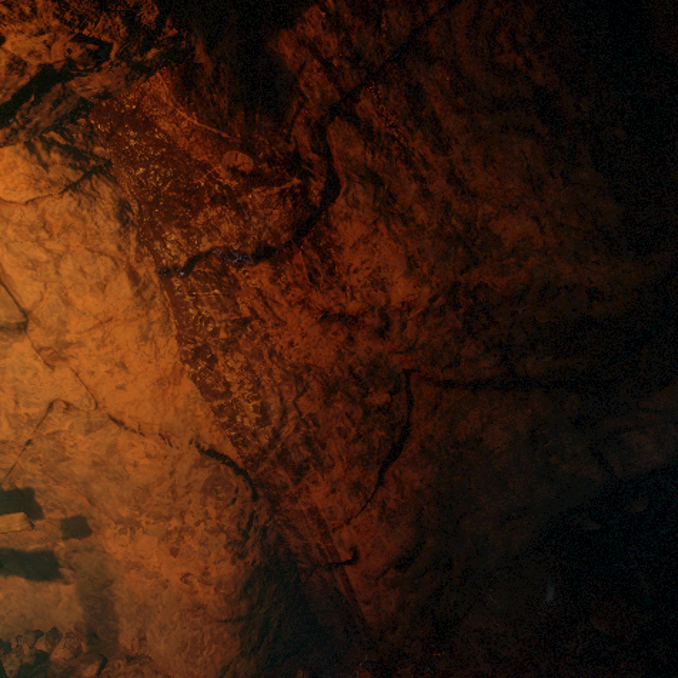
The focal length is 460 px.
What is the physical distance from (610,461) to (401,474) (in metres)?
1.95

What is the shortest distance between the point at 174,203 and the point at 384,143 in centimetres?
149

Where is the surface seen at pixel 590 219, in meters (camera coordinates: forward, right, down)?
(3.09, 1.70, -0.81)

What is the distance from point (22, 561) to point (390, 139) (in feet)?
16.6

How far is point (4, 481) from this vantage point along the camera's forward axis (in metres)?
4.14

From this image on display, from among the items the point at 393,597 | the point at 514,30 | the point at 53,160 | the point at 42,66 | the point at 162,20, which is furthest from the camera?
the point at 393,597

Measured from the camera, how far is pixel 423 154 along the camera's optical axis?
10.3 feet

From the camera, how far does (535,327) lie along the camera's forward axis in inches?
134

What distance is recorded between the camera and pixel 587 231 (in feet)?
10.2

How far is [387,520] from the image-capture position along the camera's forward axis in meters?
3.52

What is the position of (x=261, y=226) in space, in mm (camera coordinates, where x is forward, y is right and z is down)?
(3167, -525, -767)

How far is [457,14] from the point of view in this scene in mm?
2828

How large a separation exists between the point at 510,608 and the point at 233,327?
2.96 meters

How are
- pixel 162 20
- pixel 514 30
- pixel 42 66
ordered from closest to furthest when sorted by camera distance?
pixel 162 20
pixel 42 66
pixel 514 30

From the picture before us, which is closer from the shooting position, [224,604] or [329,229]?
[329,229]

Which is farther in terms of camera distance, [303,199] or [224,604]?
[224,604]

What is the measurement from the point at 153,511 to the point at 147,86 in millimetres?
3193

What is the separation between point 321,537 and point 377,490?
1.93 ft

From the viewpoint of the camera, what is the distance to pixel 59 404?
3766 millimetres

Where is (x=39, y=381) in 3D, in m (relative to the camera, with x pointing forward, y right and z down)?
(3.72, -2.42, 0.35)

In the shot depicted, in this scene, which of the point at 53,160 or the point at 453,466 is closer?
the point at 53,160

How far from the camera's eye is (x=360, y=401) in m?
3.55

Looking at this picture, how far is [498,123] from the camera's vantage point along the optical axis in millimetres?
3051
